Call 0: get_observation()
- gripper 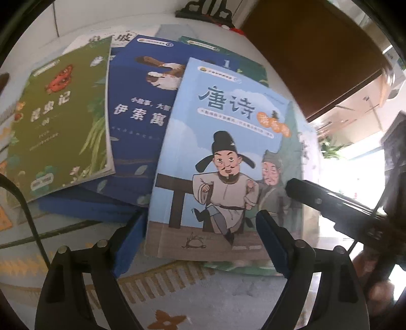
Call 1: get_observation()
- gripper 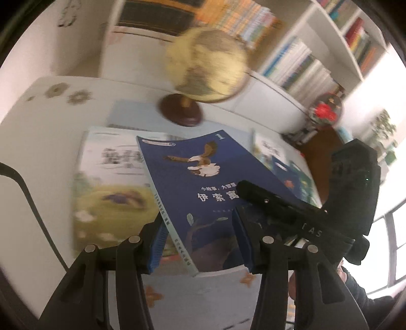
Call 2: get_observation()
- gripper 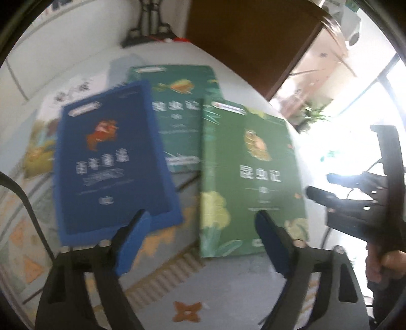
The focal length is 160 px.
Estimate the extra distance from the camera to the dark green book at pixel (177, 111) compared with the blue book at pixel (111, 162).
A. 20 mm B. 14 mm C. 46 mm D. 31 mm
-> C
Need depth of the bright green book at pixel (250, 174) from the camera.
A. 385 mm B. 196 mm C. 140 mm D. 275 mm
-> B
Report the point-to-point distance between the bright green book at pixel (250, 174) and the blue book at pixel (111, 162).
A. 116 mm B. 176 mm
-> B
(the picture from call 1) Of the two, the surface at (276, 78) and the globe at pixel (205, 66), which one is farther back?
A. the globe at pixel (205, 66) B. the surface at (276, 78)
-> B
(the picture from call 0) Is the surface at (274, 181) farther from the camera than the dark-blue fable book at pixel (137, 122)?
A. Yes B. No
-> A
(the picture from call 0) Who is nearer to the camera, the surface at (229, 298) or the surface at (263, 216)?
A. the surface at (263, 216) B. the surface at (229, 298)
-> A
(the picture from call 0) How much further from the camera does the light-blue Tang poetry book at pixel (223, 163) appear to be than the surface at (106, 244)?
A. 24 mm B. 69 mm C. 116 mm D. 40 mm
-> B
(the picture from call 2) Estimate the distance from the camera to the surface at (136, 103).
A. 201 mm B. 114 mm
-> A
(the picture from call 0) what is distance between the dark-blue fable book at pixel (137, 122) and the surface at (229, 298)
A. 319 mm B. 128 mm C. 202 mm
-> C
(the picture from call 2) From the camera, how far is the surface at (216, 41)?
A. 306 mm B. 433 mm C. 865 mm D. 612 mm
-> A
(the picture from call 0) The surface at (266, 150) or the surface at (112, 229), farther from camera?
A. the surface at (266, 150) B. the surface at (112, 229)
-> A
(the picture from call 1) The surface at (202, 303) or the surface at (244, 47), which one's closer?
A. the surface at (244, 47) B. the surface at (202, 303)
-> B
